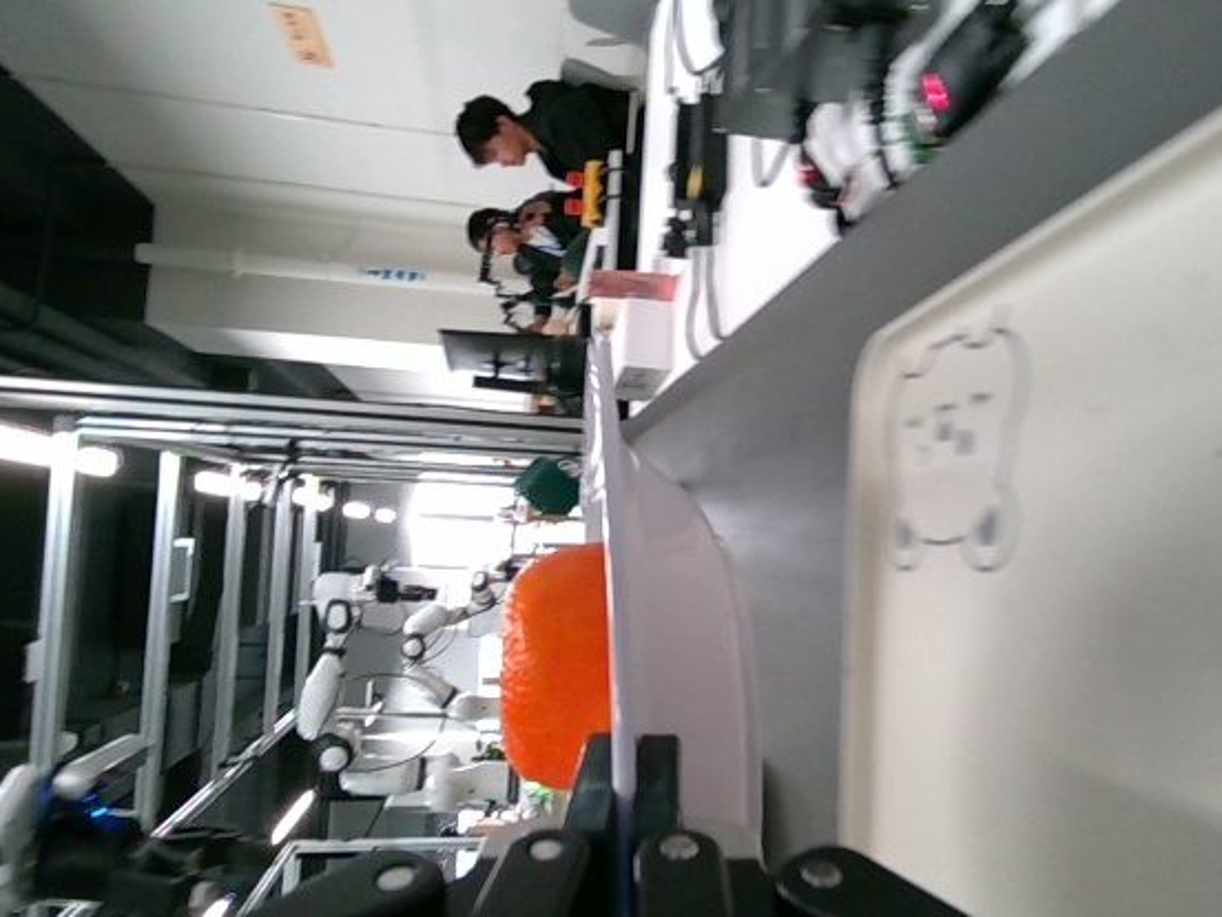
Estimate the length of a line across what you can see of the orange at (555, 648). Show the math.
True size: about 6.0 cm
Edges: (555, 550), (555, 789)
Size in the image = 789 - 550 = 239 px
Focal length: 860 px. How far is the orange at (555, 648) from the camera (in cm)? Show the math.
Depth = focal length * true size / size in the image = 860 * 6.0 / 239 = 21.6 cm
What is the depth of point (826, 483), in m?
0.49
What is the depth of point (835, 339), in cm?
49.6
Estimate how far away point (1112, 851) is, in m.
0.24
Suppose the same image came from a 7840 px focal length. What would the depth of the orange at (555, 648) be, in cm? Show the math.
Depth = focal length * true size / size in the image = 7840 * 6.0 / 239 = 196.8 cm
